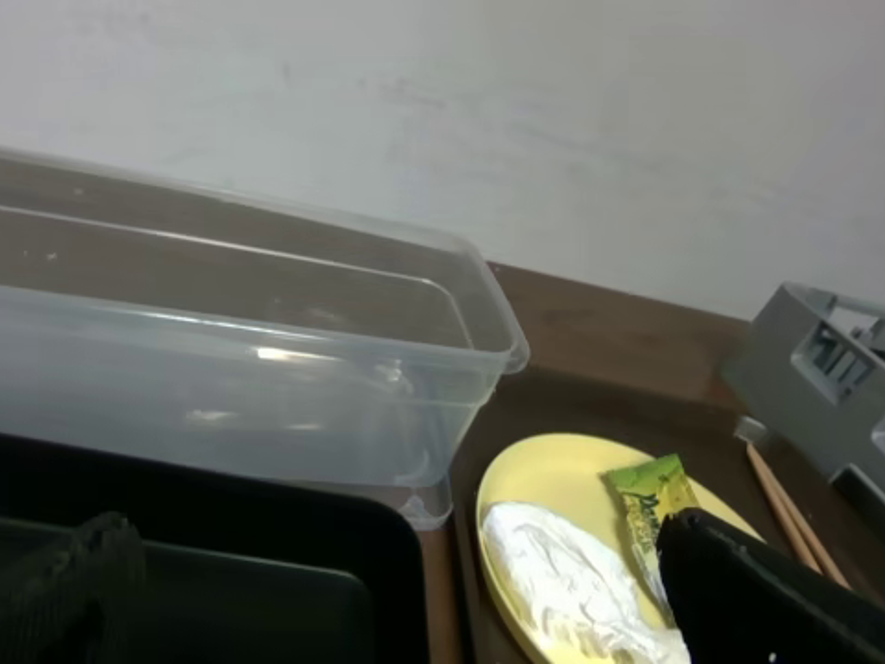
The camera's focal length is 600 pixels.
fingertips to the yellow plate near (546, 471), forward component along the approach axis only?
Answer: 22.2 cm ahead.
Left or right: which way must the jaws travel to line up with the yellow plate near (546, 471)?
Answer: The yellow plate near (546, 471)? right.
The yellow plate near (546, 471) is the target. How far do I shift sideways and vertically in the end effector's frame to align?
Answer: Move the gripper 9.2 cm to the right and 16.6 cm down.
